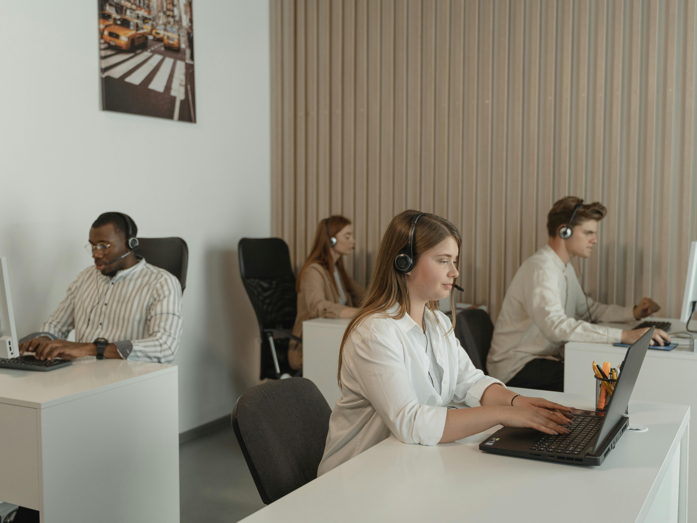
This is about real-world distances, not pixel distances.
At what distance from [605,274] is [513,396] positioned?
186cm

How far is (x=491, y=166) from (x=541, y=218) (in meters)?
0.40

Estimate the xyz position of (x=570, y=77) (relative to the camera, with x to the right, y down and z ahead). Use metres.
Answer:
(1.17, -0.97, 3.32)

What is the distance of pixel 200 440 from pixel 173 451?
148cm

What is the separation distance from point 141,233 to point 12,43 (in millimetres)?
1045

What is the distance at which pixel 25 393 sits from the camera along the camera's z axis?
1808 millimetres

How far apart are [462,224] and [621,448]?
91.3 inches

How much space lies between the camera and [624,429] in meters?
1.51

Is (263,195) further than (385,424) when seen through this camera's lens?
Yes

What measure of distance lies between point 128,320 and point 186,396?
1.11 m

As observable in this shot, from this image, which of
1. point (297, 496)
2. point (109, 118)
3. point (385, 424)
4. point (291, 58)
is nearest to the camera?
point (297, 496)

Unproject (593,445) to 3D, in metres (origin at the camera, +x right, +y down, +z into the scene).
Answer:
(0.51, 0.38, 1.31)

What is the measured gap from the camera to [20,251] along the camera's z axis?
9.02ft

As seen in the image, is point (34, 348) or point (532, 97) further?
point (532, 97)

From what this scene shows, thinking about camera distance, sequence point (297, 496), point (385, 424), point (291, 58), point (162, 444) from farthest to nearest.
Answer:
1. point (291, 58)
2. point (162, 444)
3. point (385, 424)
4. point (297, 496)

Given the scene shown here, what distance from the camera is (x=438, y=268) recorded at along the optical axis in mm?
1639

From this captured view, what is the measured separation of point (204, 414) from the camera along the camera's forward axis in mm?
3687

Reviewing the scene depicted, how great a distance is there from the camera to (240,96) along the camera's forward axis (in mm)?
3932

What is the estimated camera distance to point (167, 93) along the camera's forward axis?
3375 millimetres

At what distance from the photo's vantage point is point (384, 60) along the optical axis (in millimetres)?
3820

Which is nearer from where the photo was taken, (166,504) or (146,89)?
(166,504)

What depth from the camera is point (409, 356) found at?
159 centimetres

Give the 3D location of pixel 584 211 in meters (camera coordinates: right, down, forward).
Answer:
(1.11, -0.24, 2.95)
